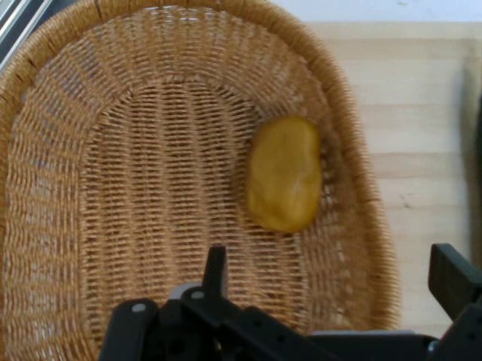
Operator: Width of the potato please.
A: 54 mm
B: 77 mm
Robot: A: 54 mm
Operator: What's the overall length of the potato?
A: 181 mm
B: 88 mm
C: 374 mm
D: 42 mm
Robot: B: 88 mm
